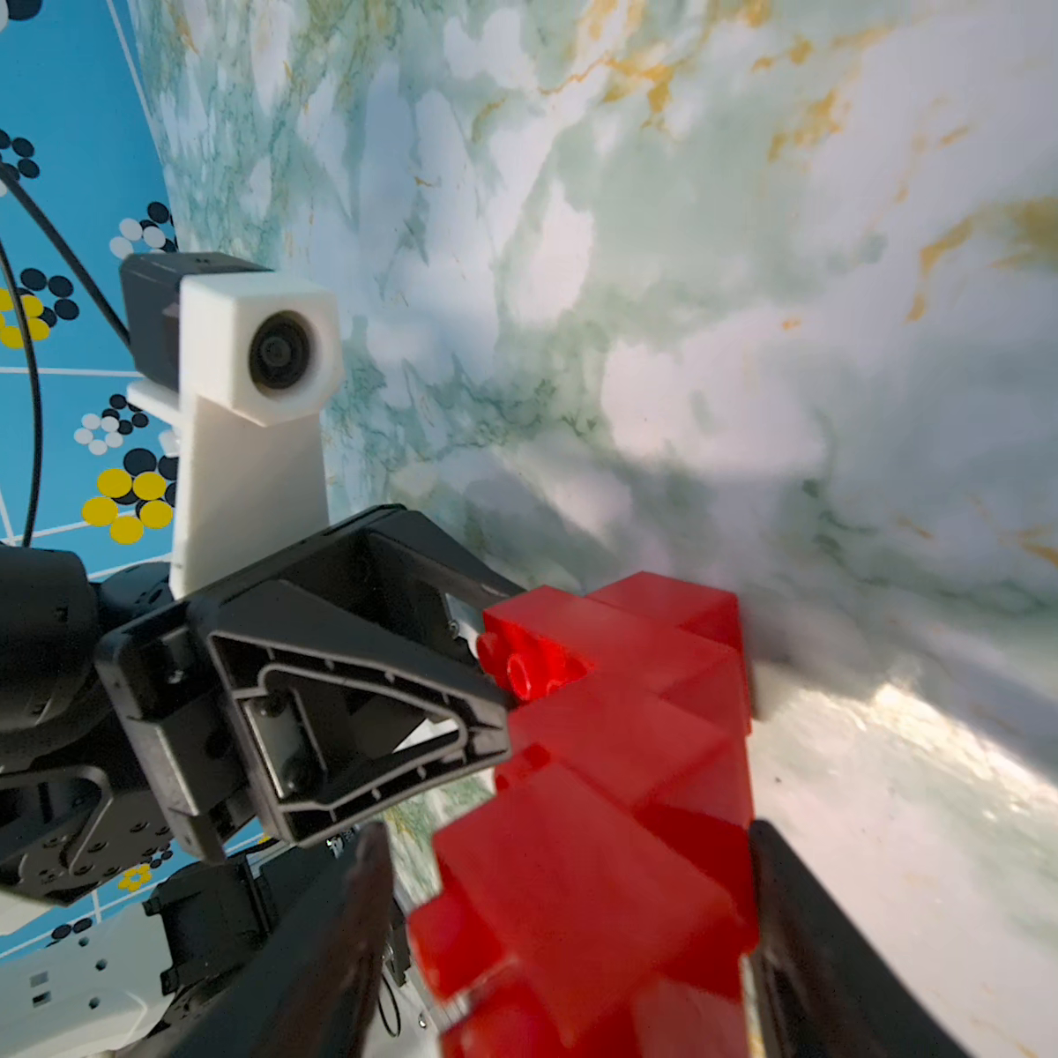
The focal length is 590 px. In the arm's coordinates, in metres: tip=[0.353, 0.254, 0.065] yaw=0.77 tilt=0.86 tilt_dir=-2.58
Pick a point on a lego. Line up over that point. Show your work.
Lego: at (596, 880)
Spot straight below the gripper: (747, 711)
Offset right in the picture ≈ 0.018 m (as if seen from straight overhead; perspective puts the point's pixel left of the landing spot)
Offset up in the picture ≈ 0.016 m (as if seen from straight overhead; perspective puts the point's pixel below the landing spot)
Picture right, in the arm's axes = (cos(yaw), sin(yaw)) = (cos(0.77), sin(0.77)) = (0.718, 0.696)
Picture up, in the arm's axes = (-sin(yaw), cos(yaw)) = (-0.696, 0.718)
Move = offset right · picture right + offset up · picture up = 0.018 · (0.718, 0.696) + 0.016 · (-0.696, 0.718) = (0.002, 0.024) m
Goal = tip + move = (0.353, 0.254) + (0.002, 0.024) = (0.355, 0.278) m
Length of the move = √(0.002² + 0.024²) = 0.024 m
Already lined up (within 0.02 m)? 0.024 ≥ 0.02, so no
